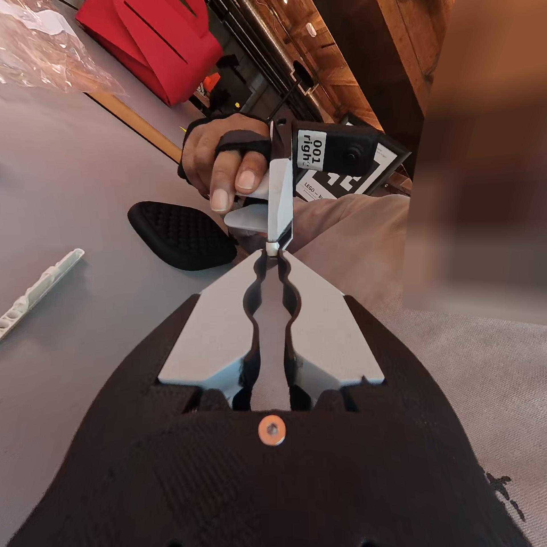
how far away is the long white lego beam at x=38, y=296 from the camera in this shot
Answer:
about 0.162 meters
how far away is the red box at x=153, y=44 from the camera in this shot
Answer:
about 0.691 meters
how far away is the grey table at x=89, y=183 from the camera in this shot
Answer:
about 0.297 meters
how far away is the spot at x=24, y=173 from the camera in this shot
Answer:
about 0.236 meters
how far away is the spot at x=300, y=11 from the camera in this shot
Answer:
about 4.349 meters
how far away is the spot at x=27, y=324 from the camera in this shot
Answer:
about 0.156 meters
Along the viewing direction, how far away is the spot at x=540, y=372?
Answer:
about 0.184 meters
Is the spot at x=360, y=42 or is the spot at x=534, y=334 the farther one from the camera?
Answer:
the spot at x=360, y=42
